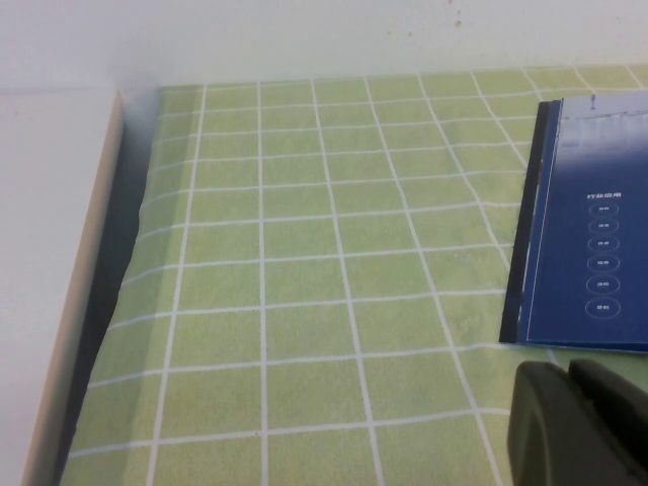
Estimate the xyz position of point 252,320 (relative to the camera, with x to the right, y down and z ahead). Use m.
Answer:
(-0.037, 0.038, 0.336)

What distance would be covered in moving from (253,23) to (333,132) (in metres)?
0.129

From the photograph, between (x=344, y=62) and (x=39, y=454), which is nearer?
(x=39, y=454)

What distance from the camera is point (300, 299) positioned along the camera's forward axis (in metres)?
0.348

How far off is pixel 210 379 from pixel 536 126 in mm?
343

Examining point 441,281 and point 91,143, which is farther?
point 91,143

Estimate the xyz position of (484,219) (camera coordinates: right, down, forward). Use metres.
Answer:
(0.108, -0.021, 0.403)

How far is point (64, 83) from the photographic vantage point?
55.3 cm

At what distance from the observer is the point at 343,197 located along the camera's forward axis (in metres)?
0.425

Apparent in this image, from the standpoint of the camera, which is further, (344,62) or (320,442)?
(344,62)

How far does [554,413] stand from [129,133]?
1.821ft

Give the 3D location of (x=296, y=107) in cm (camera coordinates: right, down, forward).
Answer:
(-2.1, -12.4, 52.8)

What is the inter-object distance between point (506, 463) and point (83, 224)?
0.963 ft

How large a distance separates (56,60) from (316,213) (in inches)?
11.68

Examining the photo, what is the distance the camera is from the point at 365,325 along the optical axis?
0.332 metres

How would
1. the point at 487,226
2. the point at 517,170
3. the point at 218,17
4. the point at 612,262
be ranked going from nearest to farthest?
the point at 612,262
the point at 487,226
the point at 517,170
the point at 218,17

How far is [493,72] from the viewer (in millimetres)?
577

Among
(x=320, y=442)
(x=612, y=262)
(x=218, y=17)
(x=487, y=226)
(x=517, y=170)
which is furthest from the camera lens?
(x=218, y=17)

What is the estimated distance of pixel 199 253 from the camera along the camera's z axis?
37.9 cm

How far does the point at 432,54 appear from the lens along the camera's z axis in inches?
22.45

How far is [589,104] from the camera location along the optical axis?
1.645 ft

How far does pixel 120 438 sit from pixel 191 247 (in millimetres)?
137

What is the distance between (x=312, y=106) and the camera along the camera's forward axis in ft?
1.737
